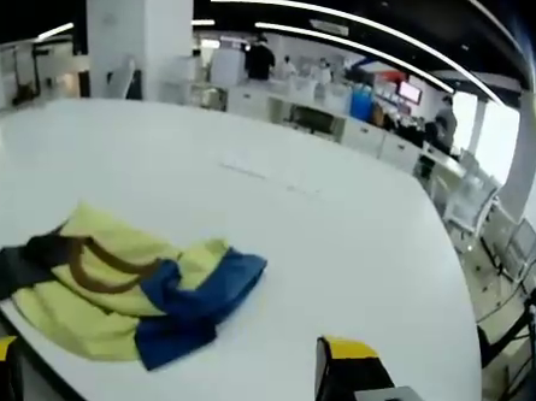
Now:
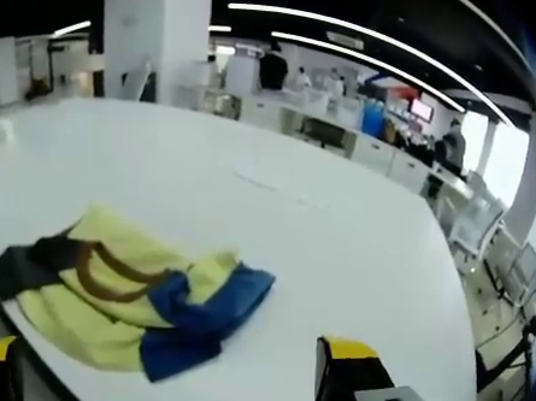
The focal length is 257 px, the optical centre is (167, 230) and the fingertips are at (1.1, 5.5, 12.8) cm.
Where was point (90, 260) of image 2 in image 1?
[82, 255]
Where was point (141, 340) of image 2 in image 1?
[135, 329]
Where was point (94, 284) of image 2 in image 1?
[87, 278]
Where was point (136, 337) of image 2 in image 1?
[131, 327]
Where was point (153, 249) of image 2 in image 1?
[143, 240]
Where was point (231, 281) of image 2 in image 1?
[222, 266]
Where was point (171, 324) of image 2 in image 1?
[164, 312]
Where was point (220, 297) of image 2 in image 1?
[211, 282]
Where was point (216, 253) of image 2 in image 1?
[205, 240]
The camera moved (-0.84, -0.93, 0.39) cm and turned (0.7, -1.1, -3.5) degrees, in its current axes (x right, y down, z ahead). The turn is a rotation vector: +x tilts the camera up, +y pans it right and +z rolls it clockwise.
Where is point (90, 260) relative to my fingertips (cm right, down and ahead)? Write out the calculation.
In image 1: (82, 255)
Lens distortion: small
Corrected for the turn = (82, 255) rotated by (-0.7, 1.1, 3.5) degrees = (86, 253)
Parallax in y = 253 − 260 = -7 px, too small to triangulate
Estimated depth ≈ 34.7 cm
Right of the camera ≈ -10.7 cm
Down from the camera ≈ 4.2 cm
Offset = (right, down, depth) − fingertips = (-10.7, 4.2, 34.7) − (1.1, 5.5, 12.8) = (-11.8, -1.3, 21.9) cm
Between the fingers? no
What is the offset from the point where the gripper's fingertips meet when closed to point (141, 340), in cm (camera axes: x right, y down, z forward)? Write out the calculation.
In image 1: (135, 329)
Lens distortion: too large to triangulate
Estimated depth ≈ 25.6 cm
Right of the camera ≈ -2.8 cm
Down from the camera ≈ 11.7 cm
Offset = (right, down, depth) − fingertips = (-2.8, 11.7, 25.6) − (1.1, 5.5, 12.8) = (-3.9, 6.2, 12.8) cm
Between the fingers? no
